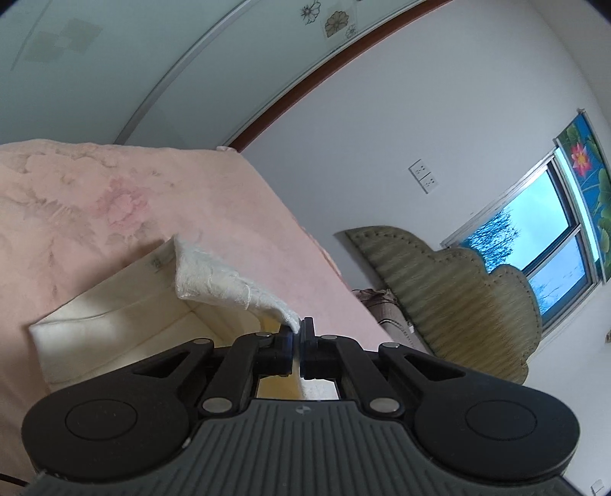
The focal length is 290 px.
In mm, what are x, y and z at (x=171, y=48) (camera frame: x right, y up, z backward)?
(-335, 538, -524)

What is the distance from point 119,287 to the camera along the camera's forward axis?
0.678ft

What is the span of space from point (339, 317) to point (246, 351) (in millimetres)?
536

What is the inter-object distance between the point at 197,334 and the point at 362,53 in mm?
1600

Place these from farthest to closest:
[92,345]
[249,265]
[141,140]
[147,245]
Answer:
[141,140] > [249,265] > [147,245] > [92,345]

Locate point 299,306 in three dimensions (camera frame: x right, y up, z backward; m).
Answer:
(-0.004, -0.081, -0.482)

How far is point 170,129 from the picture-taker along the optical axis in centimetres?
91.9

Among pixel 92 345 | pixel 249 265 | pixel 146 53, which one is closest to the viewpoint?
pixel 92 345

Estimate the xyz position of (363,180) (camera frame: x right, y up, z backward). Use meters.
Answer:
(0.316, 0.409, -1.429)

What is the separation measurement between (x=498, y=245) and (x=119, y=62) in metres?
1.91

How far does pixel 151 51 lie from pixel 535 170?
191.6 centimetres

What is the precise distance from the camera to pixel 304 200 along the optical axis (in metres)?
1.51

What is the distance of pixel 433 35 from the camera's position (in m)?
1.12

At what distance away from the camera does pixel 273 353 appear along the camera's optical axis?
98mm

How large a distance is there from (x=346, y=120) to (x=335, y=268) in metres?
0.96

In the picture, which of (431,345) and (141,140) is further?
(431,345)

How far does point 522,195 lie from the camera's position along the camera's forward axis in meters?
1.31

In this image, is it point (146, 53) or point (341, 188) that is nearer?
point (146, 53)

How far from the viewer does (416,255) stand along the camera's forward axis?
1.44m

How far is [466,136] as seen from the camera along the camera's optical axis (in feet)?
4.16

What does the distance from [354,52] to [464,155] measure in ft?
2.66

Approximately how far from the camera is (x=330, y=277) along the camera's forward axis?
2.312 ft

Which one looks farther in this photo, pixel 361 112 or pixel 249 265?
pixel 361 112
